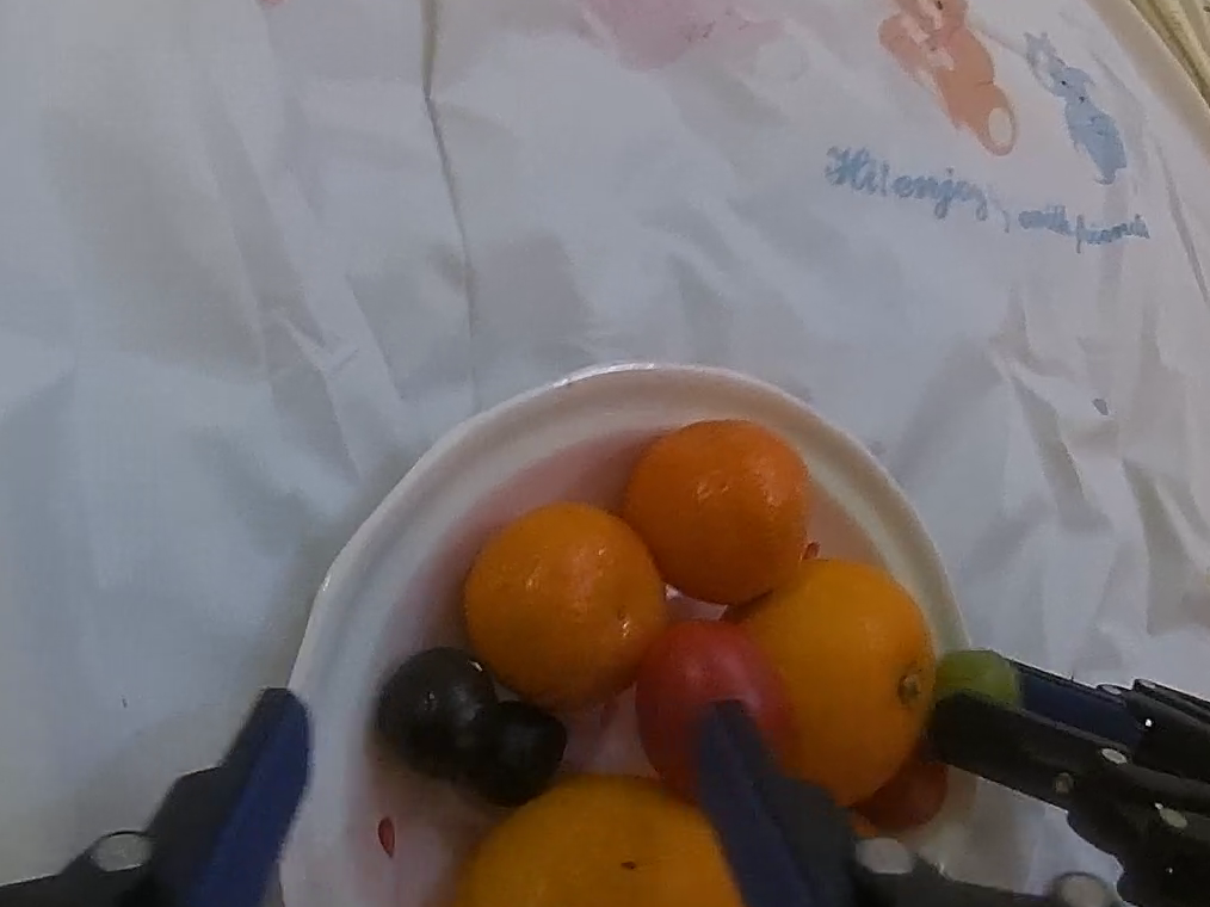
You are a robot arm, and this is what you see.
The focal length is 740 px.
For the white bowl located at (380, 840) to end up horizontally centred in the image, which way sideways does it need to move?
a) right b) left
a
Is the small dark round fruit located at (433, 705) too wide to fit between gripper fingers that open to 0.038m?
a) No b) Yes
a
